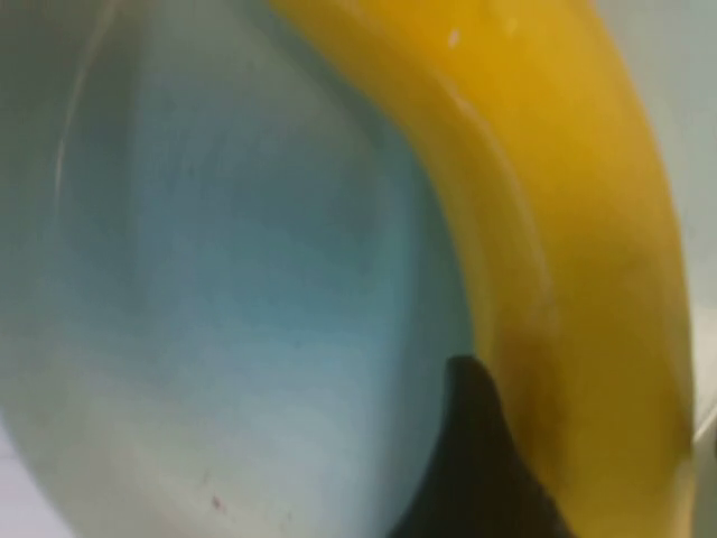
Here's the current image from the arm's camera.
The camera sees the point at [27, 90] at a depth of 15.1cm.
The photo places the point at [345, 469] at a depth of 17.2cm.
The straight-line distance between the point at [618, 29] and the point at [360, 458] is 12.0cm.
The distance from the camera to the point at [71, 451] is 16.8cm.
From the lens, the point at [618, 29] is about 15.9cm away.
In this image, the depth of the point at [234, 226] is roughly 16.0cm.
